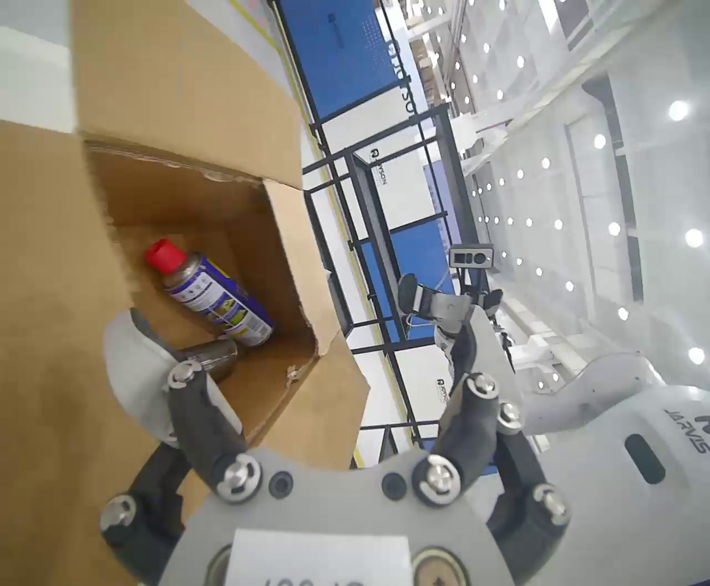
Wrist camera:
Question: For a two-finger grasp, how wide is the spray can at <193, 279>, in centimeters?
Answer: 6.0 centimeters

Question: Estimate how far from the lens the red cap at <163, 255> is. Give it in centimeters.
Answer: 29.2 centimeters

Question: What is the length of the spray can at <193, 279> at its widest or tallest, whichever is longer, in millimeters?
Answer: 195 millimeters

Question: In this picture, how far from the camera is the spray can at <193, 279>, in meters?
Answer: 0.311 meters

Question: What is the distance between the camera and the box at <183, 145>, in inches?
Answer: 8.1 inches

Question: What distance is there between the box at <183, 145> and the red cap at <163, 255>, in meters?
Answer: 0.136 meters

